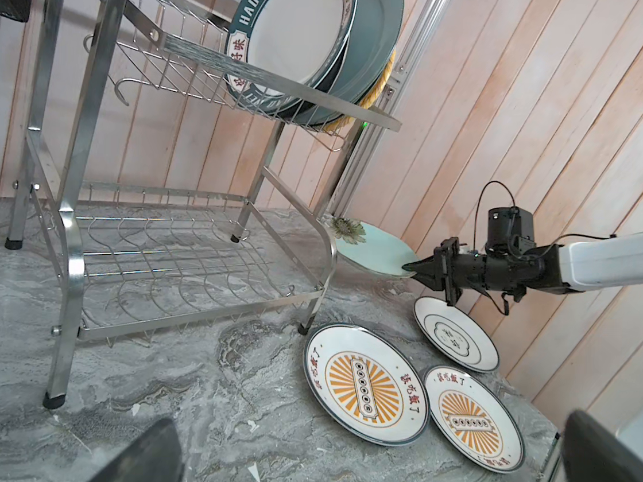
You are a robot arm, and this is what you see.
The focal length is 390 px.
[request] Which is closest to the camera between the point at column 138, row 416 and the point at column 162, row 213?
[reply] the point at column 138, row 416
[request] closer one? the point at column 277, row 58 / the point at column 436, row 94
[reply] the point at column 277, row 58
[request] Is the point at column 200, row 277 at less than 1000 mm from the camera?
[reply] yes
[request] Depth to the point at column 278, row 61, please. A rough figure will do.
[reply] 471 mm
[request] If you measured straight from the point at column 44, row 84 to the point at column 162, row 213 with a ruler, what would you get? A rough figure will do.
[reply] 301 mm
[request] Depth to the point at column 44, row 84, please. A rough figure will do.
[reply] 445 mm
